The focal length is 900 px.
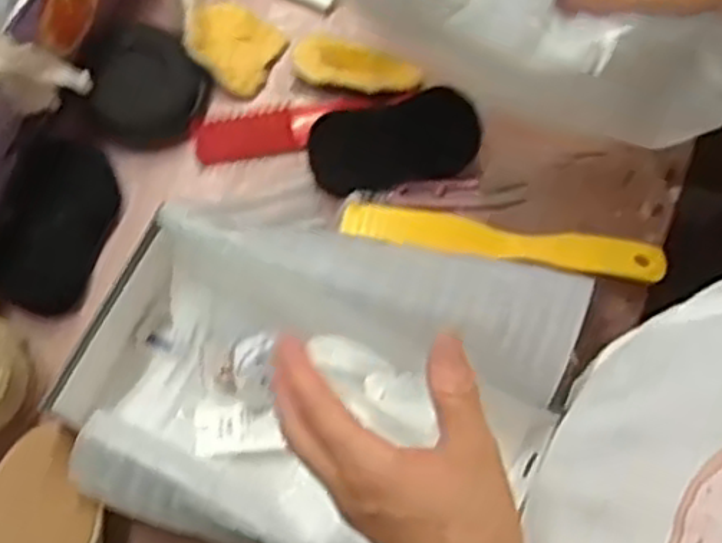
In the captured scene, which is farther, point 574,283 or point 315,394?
point 574,283

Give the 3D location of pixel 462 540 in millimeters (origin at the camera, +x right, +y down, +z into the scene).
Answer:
(43, 114, 379)

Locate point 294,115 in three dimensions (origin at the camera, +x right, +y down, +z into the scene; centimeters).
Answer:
(-5.1, -12.0, 69.4)

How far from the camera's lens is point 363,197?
2.161 feet

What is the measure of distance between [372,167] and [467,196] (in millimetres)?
76

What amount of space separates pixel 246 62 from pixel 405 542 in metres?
0.43

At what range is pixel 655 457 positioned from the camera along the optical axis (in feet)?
1.26

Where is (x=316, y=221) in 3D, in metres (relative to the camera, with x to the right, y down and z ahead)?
(-0.033, -0.037, 0.663)

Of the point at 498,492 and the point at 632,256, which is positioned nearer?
the point at 498,492

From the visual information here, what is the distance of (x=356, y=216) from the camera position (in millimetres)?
638

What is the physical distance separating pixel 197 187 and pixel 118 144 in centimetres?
6.8

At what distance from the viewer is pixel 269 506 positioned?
55.2 centimetres

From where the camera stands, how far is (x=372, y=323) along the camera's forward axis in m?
0.59

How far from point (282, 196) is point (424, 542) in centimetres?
34.5

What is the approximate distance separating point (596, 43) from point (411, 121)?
0.17 metres

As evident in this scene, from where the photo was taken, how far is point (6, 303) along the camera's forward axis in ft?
2.08

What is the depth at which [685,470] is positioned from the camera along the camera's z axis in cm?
35.2

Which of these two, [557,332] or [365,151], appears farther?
[365,151]

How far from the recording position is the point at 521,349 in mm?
547

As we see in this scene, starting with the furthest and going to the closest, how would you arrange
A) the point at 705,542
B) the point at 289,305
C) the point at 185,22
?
the point at 185,22 → the point at 289,305 → the point at 705,542

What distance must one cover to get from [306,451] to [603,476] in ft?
0.46

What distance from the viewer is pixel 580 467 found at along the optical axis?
45.6 cm

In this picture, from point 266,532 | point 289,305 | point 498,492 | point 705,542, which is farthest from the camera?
point 289,305
